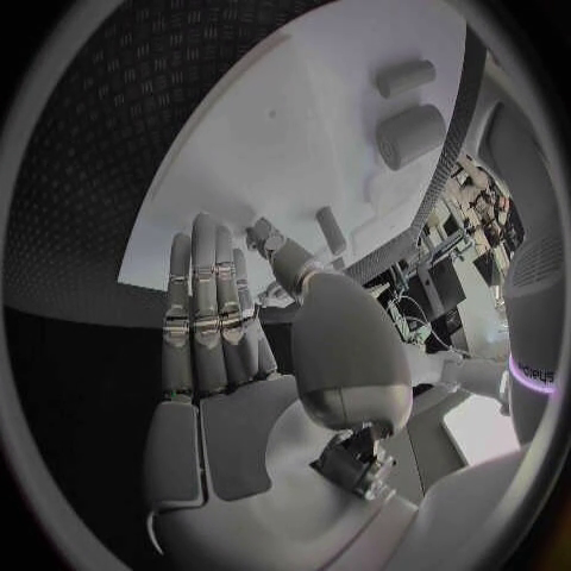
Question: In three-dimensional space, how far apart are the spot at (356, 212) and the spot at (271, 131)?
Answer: ~15.4 cm

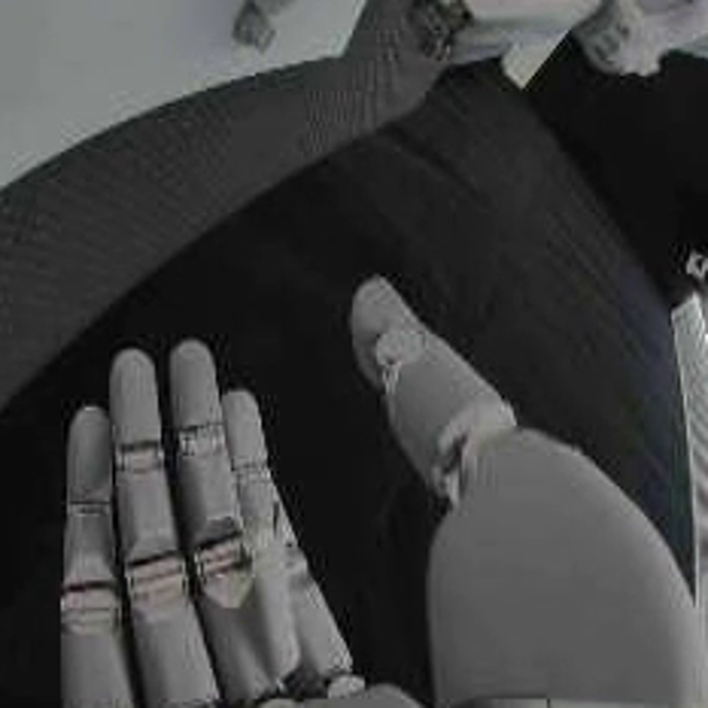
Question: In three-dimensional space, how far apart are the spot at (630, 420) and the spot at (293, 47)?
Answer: ~180.4 cm

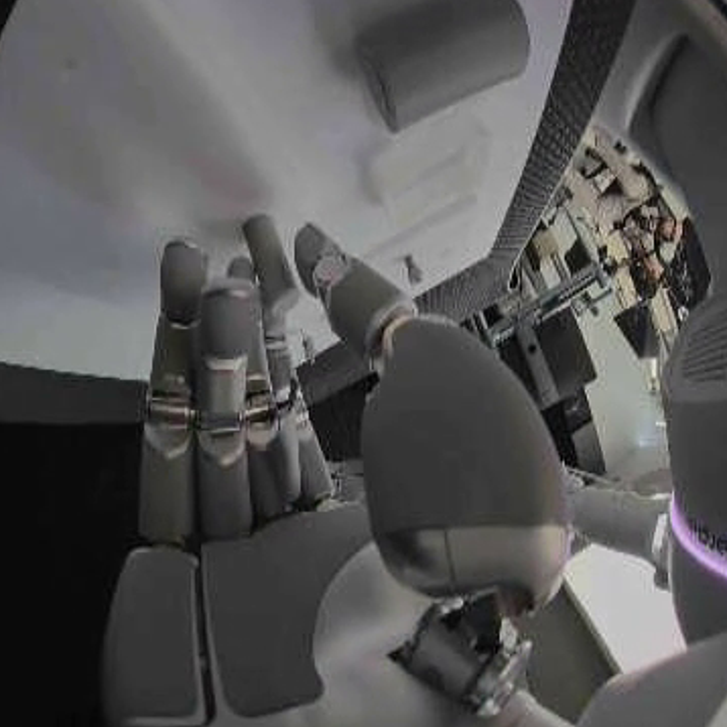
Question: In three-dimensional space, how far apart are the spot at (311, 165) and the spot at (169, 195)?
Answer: ~6.7 cm

